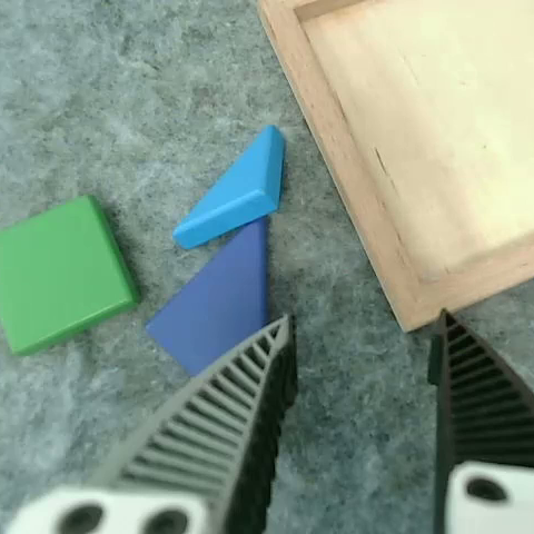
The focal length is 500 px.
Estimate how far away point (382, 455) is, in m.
0.15
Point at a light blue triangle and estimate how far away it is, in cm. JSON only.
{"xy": [245, 194], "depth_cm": 14.9}
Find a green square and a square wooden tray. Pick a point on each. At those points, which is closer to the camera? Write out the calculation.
Green square: at (62, 277), depth ≈ 14.4 cm
Square wooden tray: at (500, 139), depth ≈ 17.9 cm
Compare the depths: 14.4 < 17.9
Closer to the camera: green square
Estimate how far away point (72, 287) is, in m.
0.14
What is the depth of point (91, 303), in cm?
14.3
